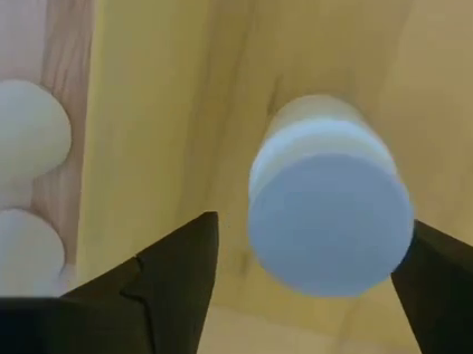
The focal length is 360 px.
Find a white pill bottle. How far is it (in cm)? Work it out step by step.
Pixel: (328, 222)
Opposite edges: (248, 195), (408, 195)
Span in the image = 408 − 248 = 160 px
Real span ≈ 3.4 cm
Distance from the camera = focal length × real span / span in the image = 360 × 3.4 / 160 = 7.7 cm
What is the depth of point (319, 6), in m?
0.13
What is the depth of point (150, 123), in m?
0.11
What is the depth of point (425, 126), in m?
0.14
